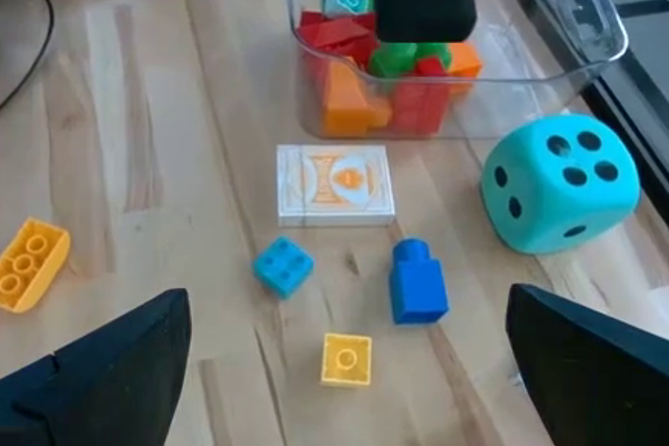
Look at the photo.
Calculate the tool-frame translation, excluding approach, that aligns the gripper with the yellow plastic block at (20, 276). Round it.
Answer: 8 inches to the left; 4 inches down.
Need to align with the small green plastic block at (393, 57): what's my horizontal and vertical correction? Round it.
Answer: 2 inches to the right; 2 inches up.
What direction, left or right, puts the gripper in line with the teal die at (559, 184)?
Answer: Right.
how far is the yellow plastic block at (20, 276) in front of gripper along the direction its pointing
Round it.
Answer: 8 inches.
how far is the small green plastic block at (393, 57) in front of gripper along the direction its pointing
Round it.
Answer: 13 inches.
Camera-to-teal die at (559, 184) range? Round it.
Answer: 13 inches.
